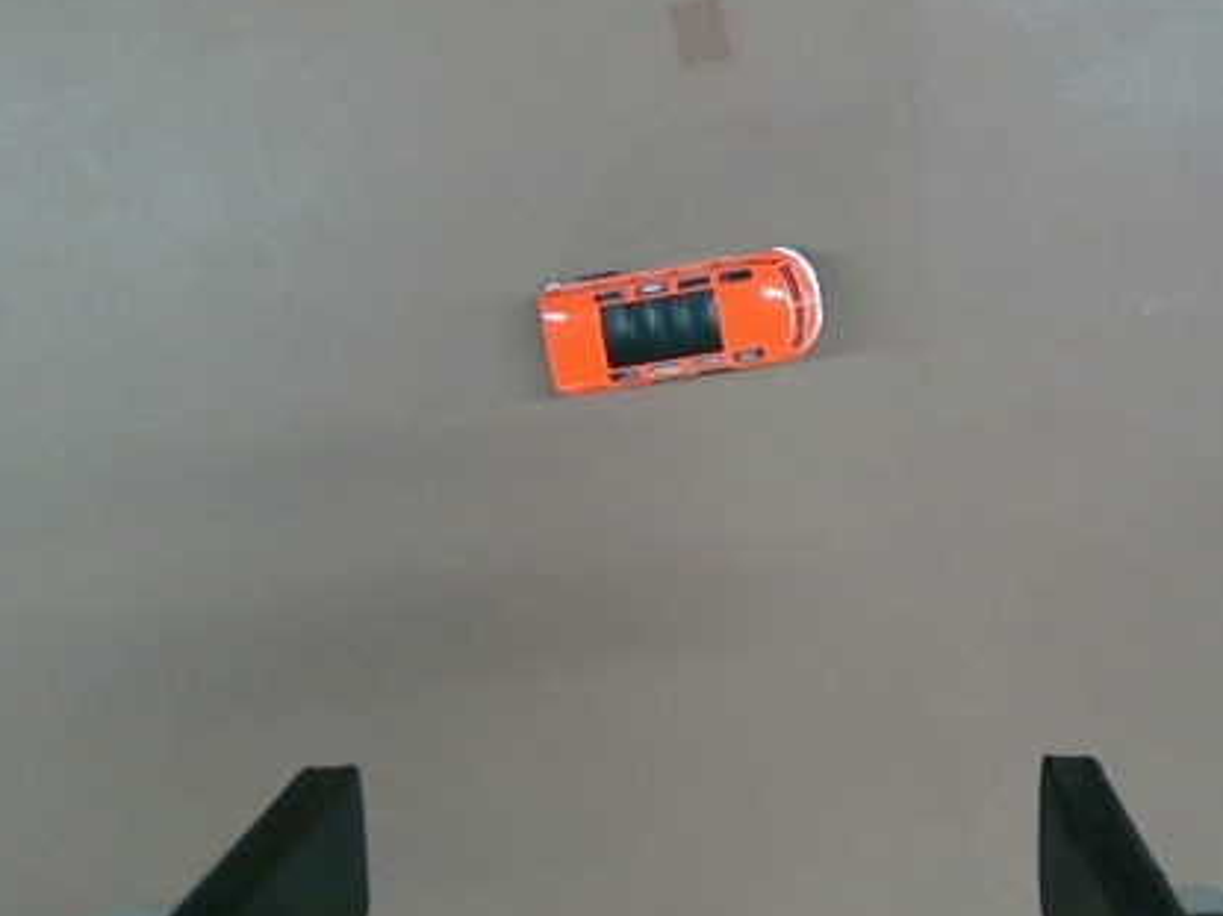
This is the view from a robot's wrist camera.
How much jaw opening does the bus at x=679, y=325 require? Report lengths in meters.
Something like 0.047 meters.
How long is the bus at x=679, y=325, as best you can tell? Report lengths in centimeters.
About 12.2 centimeters.
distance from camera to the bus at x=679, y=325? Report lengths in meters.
About 0.489 meters from the camera.
